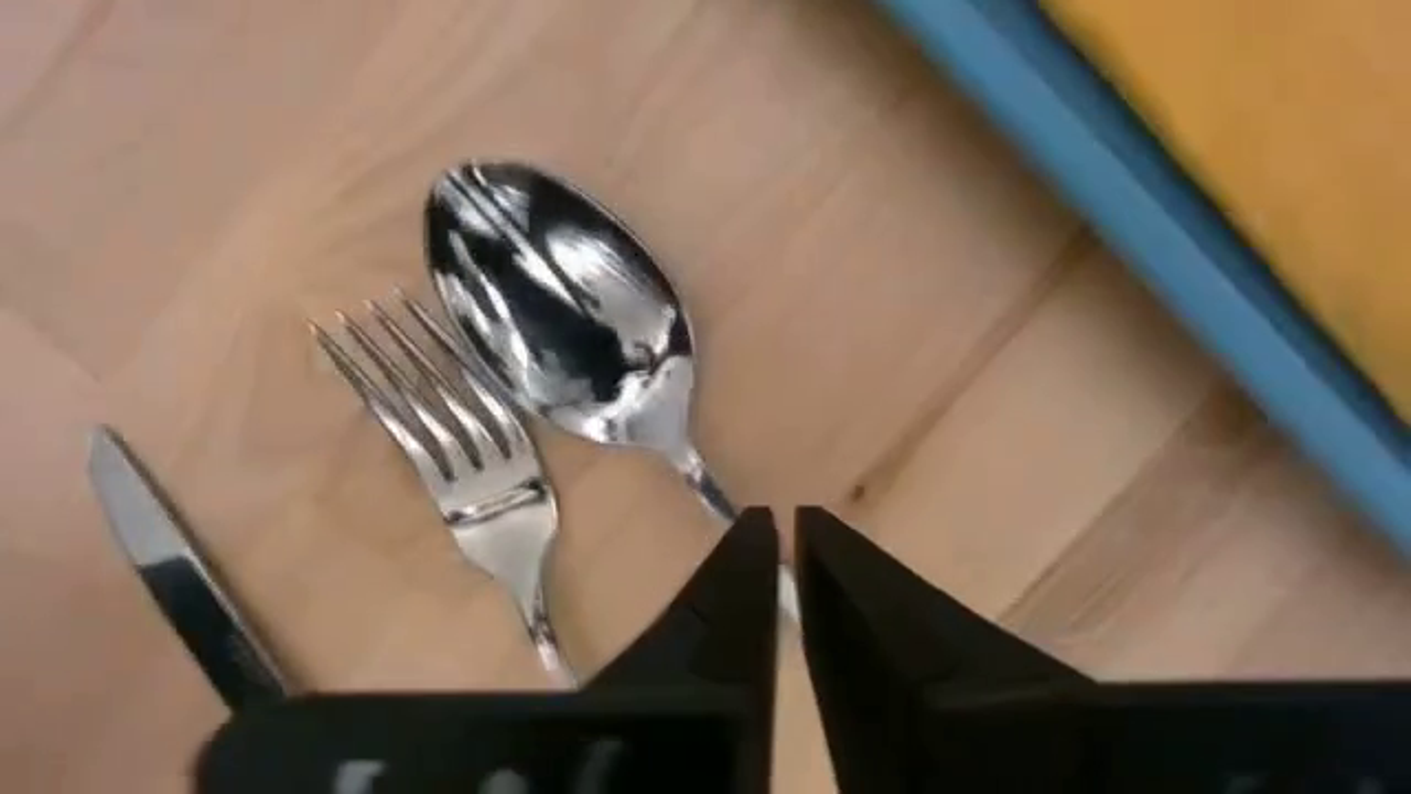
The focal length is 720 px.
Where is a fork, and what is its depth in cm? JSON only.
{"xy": [453, 442], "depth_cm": 16.4}
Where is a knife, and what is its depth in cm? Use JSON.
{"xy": [164, 578], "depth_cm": 16.5}
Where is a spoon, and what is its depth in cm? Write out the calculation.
Position in the image: (561, 309)
Endpoints: (439, 180), (691, 432)
Span in the image = sqrt((691 - 439)^2 + (432 - 180)^2) = 356 px
True span ≈ 7.6 cm
Depth = focal length * true span / span in the image = 720 * 7.6 / 356 = 15.4 cm
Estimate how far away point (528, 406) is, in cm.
15.5
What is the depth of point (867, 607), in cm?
7.2
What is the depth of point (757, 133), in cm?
15.9
